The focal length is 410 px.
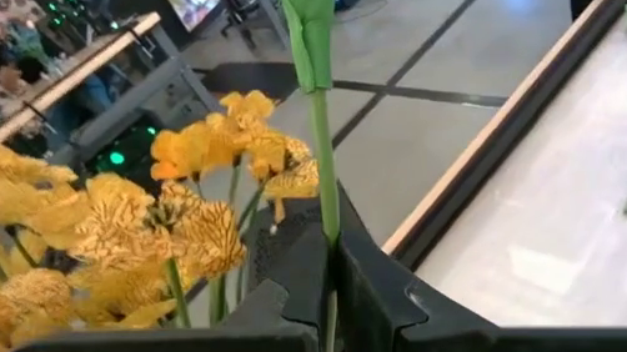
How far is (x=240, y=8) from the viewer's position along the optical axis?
10.684 ft

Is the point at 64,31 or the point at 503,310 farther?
the point at 64,31

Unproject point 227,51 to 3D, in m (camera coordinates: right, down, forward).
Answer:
(-0.783, -1.132, 3.652)

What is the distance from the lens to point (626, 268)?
11.58 inches

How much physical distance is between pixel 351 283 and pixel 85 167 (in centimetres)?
254.5

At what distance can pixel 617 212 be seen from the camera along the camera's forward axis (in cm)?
32.5

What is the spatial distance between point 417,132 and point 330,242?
1754 mm

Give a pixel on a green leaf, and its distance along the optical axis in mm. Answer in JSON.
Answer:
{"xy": [309, 0], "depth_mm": 93}

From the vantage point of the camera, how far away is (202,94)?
2.682 meters

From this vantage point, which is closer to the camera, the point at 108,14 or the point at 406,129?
the point at 406,129

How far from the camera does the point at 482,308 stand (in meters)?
0.317

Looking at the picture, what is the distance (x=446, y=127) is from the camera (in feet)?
5.656

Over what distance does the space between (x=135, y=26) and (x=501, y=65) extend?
190.3cm

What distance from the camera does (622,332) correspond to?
0.118 feet

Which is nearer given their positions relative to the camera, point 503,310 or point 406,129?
point 503,310

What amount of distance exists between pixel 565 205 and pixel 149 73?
2.521m

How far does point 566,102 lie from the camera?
1.415ft

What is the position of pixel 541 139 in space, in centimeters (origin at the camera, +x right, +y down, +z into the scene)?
(22.6, -3.6, 41.1)
